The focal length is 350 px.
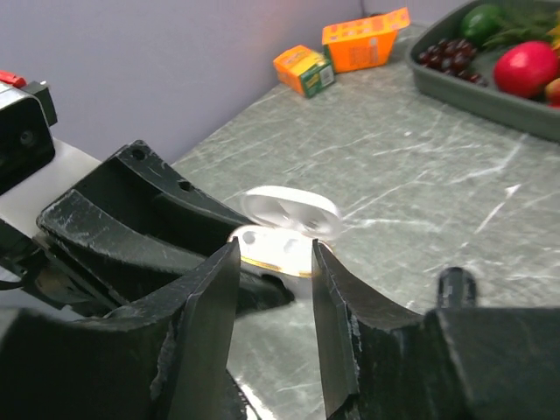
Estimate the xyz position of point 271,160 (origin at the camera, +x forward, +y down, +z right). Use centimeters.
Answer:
(61.1, -8.4, -2.6)

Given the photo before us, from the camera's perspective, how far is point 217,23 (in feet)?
2.121

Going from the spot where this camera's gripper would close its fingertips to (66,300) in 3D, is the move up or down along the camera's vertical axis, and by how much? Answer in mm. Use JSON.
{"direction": "down", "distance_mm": 50}

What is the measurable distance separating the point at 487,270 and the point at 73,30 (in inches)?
26.06

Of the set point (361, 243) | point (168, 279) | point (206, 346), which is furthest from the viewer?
point (361, 243)

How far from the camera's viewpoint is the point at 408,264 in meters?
0.426

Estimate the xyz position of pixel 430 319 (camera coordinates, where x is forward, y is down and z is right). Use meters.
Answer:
(0.037, 0.012, 0.015)

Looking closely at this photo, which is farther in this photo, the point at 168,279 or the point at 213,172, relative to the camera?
the point at 213,172

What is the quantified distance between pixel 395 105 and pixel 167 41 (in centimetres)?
42.0

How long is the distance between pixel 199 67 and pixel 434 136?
1.480ft

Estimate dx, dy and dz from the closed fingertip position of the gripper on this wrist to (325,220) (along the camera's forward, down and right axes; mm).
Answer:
(13, -12, 23)

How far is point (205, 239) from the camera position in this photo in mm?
204

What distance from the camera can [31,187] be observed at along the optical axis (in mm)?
177

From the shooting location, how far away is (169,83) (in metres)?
0.644

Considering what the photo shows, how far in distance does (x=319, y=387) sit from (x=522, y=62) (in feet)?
1.701

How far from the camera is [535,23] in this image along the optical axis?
54.6 cm

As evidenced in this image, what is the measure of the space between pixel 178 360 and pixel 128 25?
0.630 m

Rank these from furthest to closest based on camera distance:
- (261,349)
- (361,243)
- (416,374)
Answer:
(361,243) → (261,349) → (416,374)

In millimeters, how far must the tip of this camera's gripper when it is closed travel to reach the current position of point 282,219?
28

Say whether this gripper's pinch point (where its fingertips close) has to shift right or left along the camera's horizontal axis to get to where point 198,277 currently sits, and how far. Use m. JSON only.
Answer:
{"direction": "left", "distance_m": 0.021}

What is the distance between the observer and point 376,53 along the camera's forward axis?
0.671 m

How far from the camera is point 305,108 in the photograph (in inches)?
26.53

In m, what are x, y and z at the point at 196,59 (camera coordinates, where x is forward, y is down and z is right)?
(0.655, -0.283, -0.172)

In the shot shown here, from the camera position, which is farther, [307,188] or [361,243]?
[307,188]

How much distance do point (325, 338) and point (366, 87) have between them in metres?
0.640

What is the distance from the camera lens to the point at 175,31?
60.5 cm

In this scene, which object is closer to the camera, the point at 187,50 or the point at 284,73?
the point at 187,50
